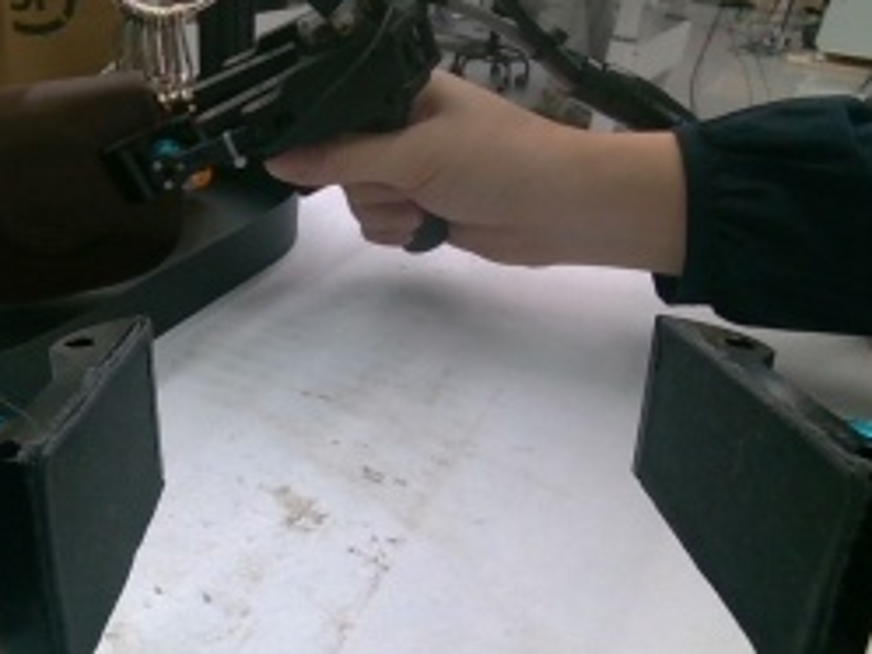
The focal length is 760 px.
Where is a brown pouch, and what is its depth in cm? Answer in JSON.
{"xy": [29, 232], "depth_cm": 30.3}
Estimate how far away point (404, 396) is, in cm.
30.2
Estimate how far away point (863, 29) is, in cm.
426.3
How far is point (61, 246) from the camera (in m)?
0.31
